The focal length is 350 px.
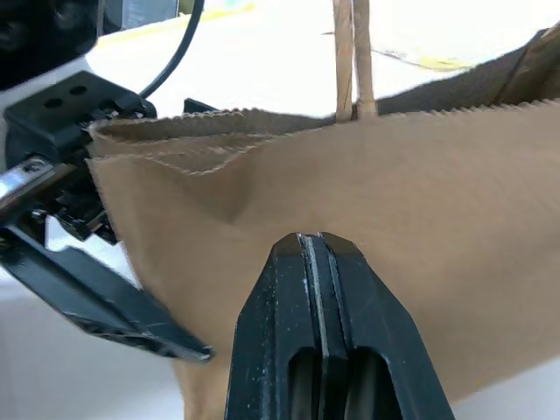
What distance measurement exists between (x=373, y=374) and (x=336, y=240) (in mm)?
33

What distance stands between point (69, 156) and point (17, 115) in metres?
0.022

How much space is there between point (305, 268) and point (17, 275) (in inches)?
3.53

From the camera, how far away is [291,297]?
0.065m

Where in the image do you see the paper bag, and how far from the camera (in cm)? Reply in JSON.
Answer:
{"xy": [420, 219], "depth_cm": 10.4}

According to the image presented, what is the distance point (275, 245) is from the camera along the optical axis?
0.083 meters

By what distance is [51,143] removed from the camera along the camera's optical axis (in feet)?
0.370

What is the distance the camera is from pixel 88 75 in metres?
0.131

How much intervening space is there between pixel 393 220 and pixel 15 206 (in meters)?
0.117

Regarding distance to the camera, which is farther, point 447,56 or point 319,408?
point 447,56

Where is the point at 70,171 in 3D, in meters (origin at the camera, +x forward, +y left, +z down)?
(0.119, 0.072, -0.014)

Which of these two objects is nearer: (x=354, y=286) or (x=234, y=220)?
(x=354, y=286)

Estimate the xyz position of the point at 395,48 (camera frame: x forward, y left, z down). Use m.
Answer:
(0.450, -0.159, -0.214)

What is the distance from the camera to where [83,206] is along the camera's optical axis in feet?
0.420

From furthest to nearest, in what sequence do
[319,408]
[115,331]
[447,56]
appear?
1. [447,56]
2. [115,331]
3. [319,408]

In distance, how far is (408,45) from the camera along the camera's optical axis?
0.439m

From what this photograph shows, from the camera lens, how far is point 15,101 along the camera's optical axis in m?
0.123

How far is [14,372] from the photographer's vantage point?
0.171 metres
